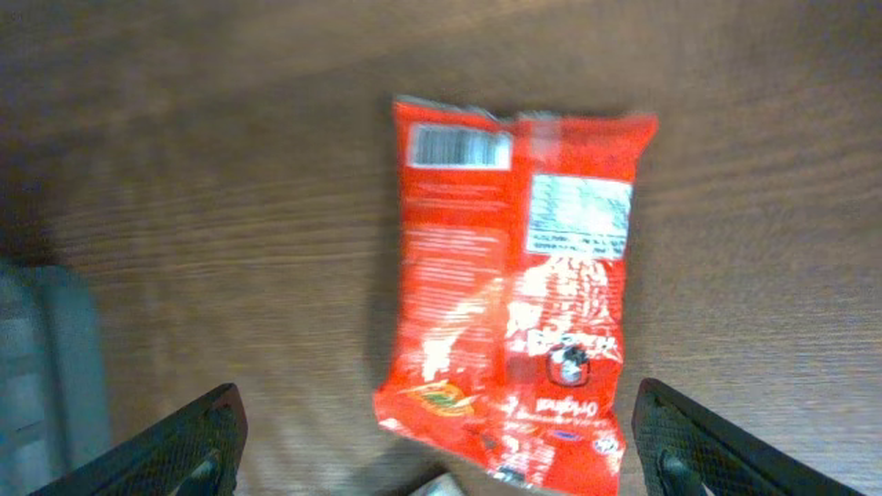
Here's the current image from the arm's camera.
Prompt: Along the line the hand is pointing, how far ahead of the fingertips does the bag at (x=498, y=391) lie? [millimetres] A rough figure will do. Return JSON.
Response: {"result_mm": 67}

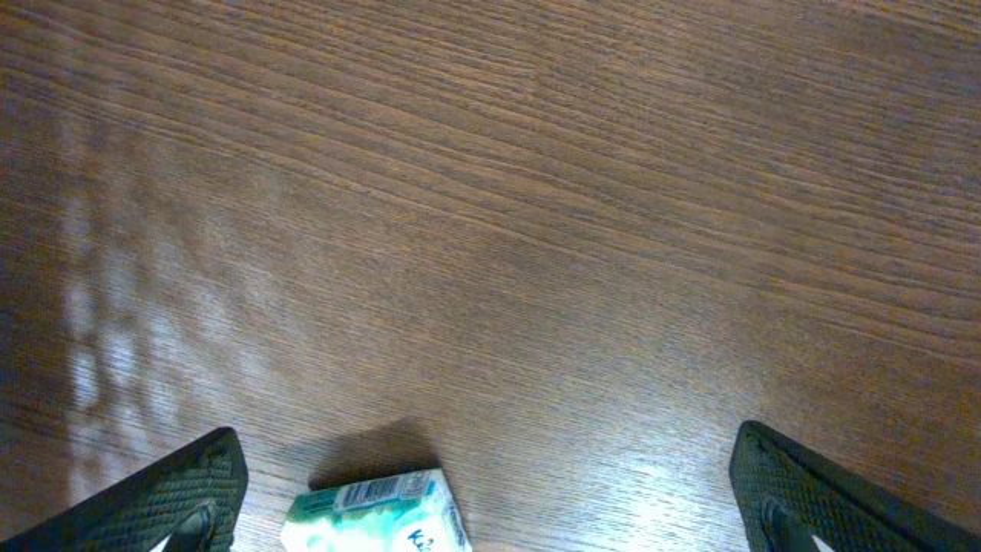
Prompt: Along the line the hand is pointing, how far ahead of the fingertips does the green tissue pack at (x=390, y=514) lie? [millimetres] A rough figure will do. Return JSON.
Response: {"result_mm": 74}

